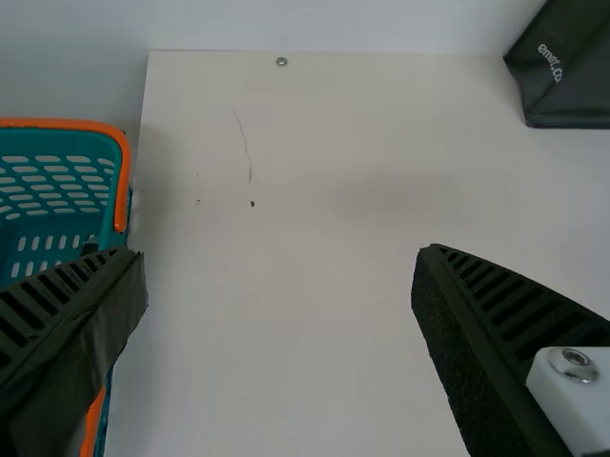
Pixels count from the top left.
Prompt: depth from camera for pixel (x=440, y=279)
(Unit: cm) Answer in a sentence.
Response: The depth of pixel (x=440, y=279) is 9.5 cm.

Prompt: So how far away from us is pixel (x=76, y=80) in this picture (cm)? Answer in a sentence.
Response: In camera coordinates, pixel (x=76, y=80) has a depth of 50.8 cm.

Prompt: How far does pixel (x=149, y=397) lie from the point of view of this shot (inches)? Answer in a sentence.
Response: The camera is separated from pixel (x=149, y=397) by 12.8 in.

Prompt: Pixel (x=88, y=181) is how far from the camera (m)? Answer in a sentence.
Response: Pixel (x=88, y=181) lies at roughly 0.452 m from the camera.

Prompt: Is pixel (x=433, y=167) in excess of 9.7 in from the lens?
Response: Yes

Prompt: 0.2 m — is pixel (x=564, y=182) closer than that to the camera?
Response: No

